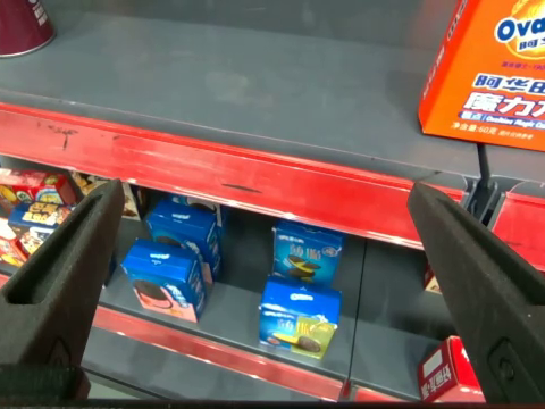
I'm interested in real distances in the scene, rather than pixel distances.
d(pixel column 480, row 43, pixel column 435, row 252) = 5.4 in
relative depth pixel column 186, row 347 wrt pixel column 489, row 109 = 15.4 in
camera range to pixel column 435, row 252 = 4.3 in
